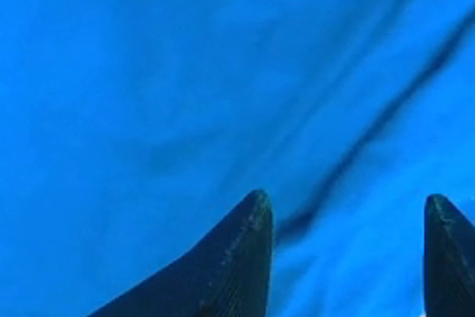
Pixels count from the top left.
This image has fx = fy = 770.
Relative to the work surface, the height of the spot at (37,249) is 0.000 m.
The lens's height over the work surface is 0.183 m.
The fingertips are 0.085 m off the work surface.
